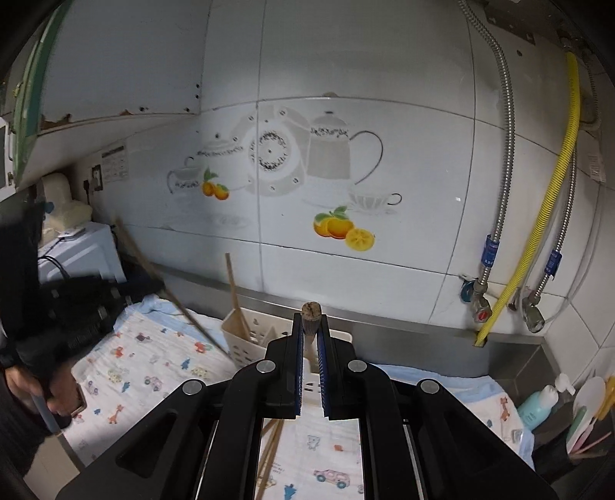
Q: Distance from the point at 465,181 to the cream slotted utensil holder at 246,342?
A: Around 39.7 cm
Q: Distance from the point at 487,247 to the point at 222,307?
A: Around 52.1 cm
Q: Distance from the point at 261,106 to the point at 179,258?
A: Around 39.7 cm
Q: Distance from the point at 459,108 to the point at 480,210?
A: Around 15.4 cm
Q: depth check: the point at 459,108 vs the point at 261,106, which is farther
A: The point at 261,106
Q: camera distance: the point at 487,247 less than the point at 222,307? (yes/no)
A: Yes
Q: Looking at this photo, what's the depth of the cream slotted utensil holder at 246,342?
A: Around 32.2 cm
